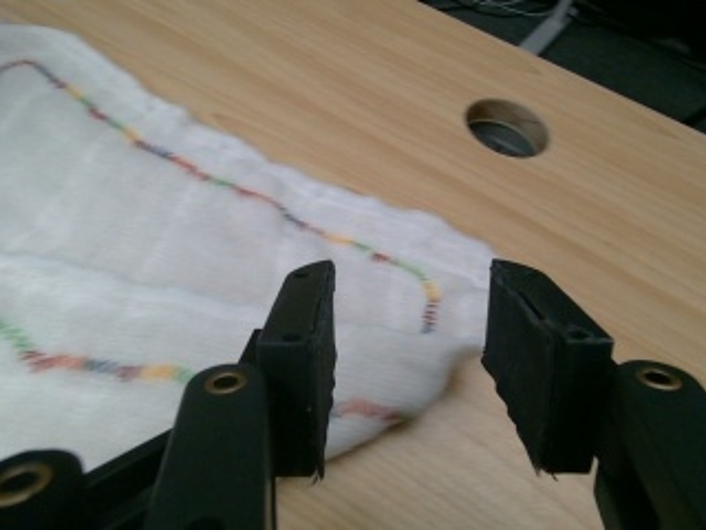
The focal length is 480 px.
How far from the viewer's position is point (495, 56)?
0.309 m

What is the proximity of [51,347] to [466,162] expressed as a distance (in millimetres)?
198

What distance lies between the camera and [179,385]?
16.5 centimetres

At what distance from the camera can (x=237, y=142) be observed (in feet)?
0.762

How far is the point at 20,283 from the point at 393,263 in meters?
0.141

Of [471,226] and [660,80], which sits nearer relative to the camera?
[471,226]

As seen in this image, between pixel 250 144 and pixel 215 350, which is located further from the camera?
pixel 250 144

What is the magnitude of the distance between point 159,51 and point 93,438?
0.205 meters

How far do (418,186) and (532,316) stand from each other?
0.161 metres

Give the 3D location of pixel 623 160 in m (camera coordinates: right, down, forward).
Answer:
(0.154, -0.060, 0.266)

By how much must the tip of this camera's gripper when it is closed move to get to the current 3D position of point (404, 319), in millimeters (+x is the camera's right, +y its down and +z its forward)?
(7, 15, 78)

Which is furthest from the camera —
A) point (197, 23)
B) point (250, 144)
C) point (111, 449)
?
point (197, 23)

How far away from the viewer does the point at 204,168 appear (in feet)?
0.724

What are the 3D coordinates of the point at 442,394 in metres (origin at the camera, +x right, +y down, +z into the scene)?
(0.033, 0.047, 0.174)

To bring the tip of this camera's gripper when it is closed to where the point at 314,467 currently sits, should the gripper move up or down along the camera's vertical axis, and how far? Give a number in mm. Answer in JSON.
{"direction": "down", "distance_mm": 25}

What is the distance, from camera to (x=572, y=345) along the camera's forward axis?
0.069 meters

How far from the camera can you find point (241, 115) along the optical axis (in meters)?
0.244

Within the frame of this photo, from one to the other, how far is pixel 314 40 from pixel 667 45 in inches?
77.32

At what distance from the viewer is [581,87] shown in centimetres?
30.3

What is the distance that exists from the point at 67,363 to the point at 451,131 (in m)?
0.207

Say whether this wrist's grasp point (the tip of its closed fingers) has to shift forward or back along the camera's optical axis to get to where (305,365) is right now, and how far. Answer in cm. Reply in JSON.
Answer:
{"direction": "back", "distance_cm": 4.0}

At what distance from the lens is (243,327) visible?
0.179 m

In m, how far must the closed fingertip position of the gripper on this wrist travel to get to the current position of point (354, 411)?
0.068

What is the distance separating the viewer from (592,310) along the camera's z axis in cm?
20.4

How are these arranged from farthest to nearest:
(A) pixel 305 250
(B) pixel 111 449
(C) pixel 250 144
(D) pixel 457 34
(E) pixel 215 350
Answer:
(D) pixel 457 34 > (C) pixel 250 144 > (A) pixel 305 250 > (E) pixel 215 350 > (B) pixel 111 449

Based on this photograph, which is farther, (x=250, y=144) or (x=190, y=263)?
(x=250, y=144)

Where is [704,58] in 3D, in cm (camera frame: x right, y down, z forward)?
(128.6, -75.4, 168.7)
